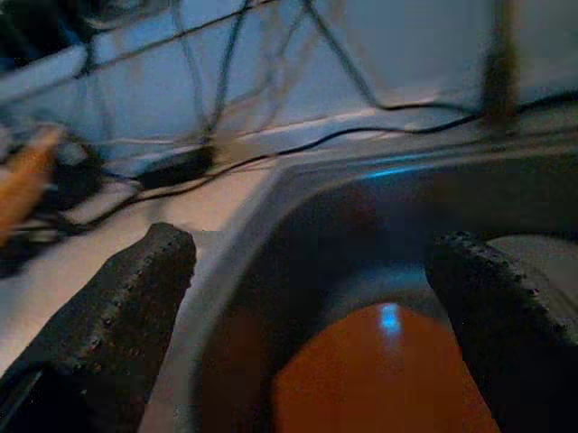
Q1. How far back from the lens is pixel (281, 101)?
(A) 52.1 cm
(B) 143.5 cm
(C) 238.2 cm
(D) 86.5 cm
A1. (A) 52.1 cm

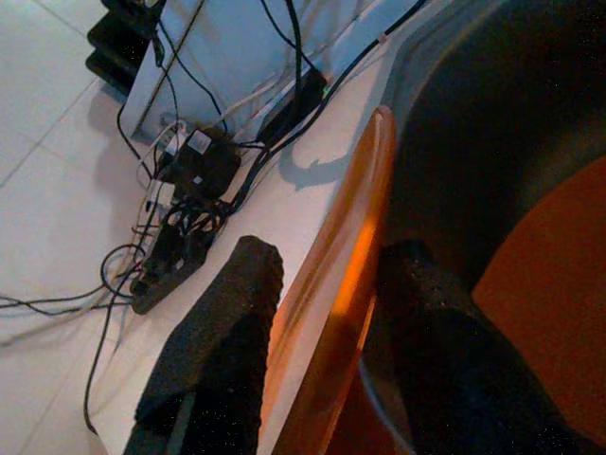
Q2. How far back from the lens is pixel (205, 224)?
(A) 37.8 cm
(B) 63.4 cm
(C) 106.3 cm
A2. (B) 63.4 cm

